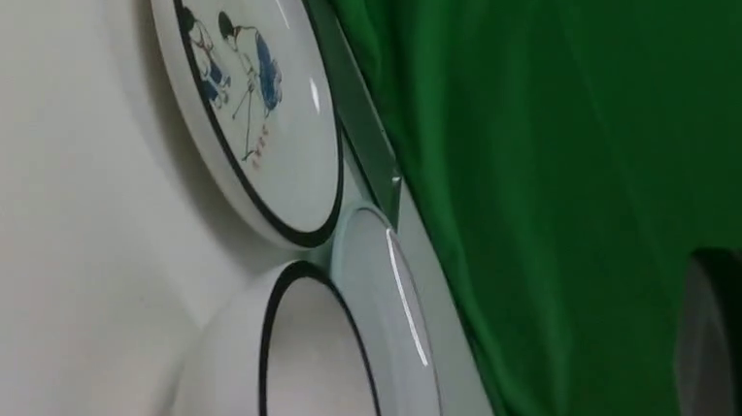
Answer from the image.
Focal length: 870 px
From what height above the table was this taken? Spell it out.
eighteen centimetres

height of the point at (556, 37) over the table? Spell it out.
seventeen centimetres

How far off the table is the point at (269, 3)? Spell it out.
two centimetres

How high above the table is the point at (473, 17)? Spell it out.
eleven centimetres

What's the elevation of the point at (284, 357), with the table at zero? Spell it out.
three centimetres

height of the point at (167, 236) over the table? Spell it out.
zero centimetres

